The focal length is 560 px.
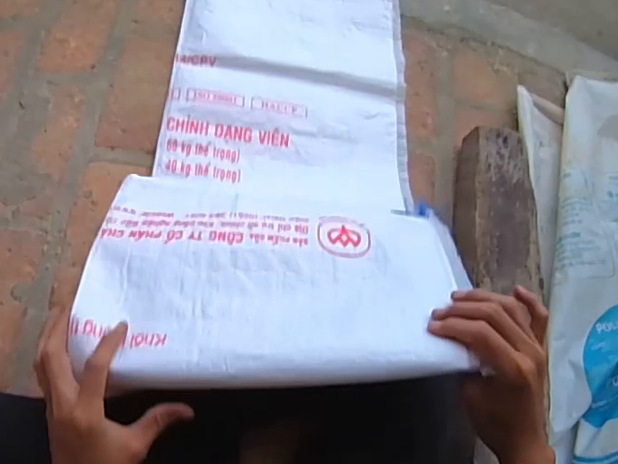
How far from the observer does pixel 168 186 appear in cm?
55.4

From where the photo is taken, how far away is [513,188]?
706mm

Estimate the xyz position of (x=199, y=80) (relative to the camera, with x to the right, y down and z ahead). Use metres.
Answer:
(-0.142, -0.211, 0.741)

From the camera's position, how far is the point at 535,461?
38.9 centimetres

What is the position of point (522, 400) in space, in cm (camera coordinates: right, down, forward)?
(16.4, 11.7, 38.4)

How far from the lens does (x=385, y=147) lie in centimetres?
77.0

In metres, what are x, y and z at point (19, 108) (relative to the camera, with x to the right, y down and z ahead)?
(-0.385, -0.183, 0.681)

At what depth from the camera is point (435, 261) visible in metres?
0.501

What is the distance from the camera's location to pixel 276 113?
74.8 cm

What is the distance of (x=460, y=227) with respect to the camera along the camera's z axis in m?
0.724

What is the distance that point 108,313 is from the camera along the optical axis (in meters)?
0.432

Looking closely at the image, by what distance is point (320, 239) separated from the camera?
1.657 feet
